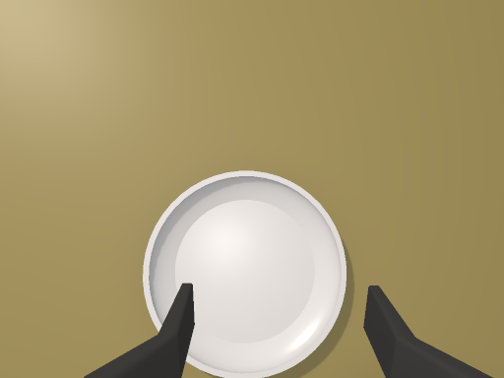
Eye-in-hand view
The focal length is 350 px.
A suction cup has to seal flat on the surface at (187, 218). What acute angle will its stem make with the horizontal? 66°
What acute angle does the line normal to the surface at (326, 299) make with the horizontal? 58°
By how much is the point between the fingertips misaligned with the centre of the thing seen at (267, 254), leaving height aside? 0.1 inches
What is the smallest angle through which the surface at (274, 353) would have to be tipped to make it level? 30°
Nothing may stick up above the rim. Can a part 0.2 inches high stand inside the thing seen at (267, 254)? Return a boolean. True
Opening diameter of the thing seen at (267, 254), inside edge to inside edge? 5.3 inches
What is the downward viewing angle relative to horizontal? 81°
